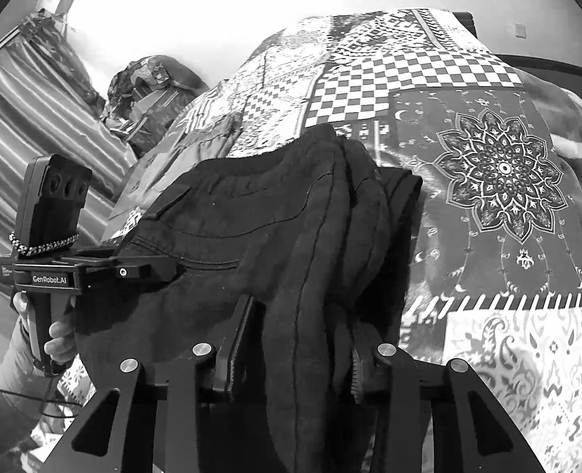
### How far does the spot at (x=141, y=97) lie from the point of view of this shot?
129.7 cm

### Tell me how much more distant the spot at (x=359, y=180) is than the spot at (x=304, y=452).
7.3 cm

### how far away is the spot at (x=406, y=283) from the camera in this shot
13.8 cm

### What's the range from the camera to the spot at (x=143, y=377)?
5.9 cm

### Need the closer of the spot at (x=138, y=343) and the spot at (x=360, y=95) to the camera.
The spot at (x=138, y=343)

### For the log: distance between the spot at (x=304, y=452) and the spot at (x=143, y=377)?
5.9 cm

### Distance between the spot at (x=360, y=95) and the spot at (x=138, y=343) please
30.8 cm

